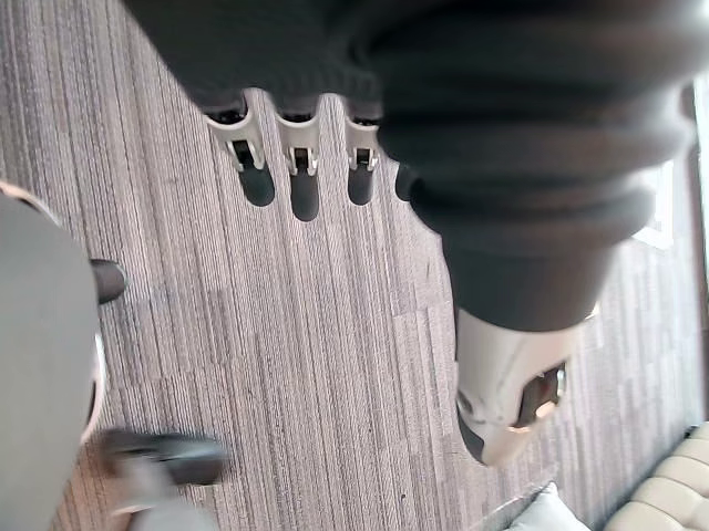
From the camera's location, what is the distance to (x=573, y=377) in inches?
43.17

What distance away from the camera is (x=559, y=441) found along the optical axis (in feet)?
3.49

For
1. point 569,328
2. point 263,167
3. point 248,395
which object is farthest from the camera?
point 248,395

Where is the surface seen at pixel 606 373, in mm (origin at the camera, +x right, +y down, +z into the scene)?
(875, 354, 1202)

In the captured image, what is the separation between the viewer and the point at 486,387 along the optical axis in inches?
3.60

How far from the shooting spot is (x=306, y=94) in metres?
0.08

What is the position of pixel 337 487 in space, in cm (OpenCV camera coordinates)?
(-5.0, 43.7, 69.1)

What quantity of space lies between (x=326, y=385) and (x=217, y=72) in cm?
65.8

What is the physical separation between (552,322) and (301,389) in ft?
2.09

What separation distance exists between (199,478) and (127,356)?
0.23m

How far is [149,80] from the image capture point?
52.1cm

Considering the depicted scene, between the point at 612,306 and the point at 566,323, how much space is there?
1.44m

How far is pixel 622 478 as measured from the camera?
127.7 centimetres

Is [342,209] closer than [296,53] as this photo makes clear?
No

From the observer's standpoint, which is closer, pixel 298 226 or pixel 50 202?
pixel 50 202

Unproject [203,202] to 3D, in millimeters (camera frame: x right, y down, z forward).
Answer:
(-263, -119, 559)

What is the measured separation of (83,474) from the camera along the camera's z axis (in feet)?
1.57

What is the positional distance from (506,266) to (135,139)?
0.62 metres

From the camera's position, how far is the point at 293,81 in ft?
0.24

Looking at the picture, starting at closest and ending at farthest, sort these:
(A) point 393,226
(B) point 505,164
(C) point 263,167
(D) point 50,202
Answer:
(B) point 505,164, (C) point 263,167, (D) point 50,202, (A) point 393,226

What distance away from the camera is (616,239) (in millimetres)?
65

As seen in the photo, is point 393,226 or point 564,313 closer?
point 564,313

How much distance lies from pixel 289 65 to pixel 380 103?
0.02 metres
